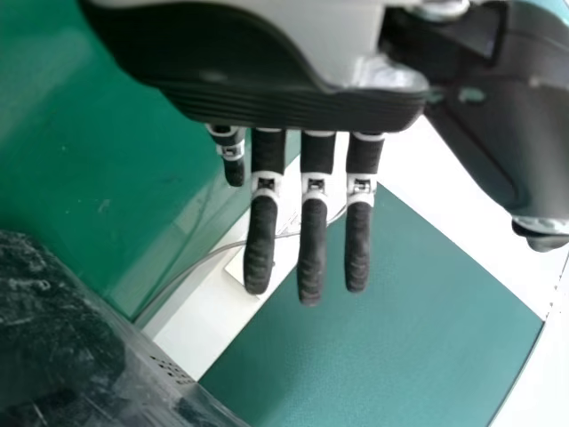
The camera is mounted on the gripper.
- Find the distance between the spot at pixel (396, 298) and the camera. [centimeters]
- 47.2 centimeters, roughly.
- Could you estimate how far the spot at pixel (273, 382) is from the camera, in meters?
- I'd say 0.422 meters.
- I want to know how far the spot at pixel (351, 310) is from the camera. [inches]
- The camera is 18.2 inches from the spot at pixel (351, 310).
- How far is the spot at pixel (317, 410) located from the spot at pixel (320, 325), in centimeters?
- They're about 11.8 centimeters apart.
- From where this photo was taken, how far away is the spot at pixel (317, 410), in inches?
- Around 16.3 inches.
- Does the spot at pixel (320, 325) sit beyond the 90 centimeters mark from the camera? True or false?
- False
